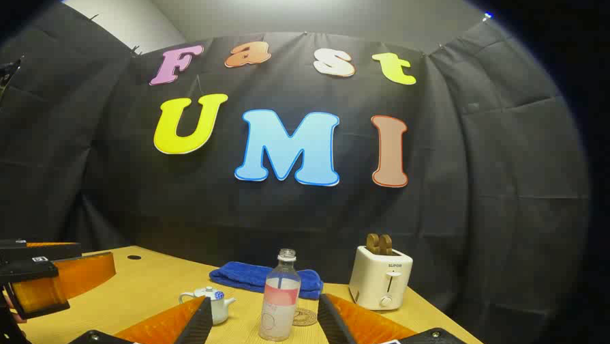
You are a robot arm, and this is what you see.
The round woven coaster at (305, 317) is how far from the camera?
About 35.3 cm
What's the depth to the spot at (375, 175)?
About 71.9 cm
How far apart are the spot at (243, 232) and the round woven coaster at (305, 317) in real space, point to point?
About 38.2 cm
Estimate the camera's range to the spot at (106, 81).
About 67.1 cm
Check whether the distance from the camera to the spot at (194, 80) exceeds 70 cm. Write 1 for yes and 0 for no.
1
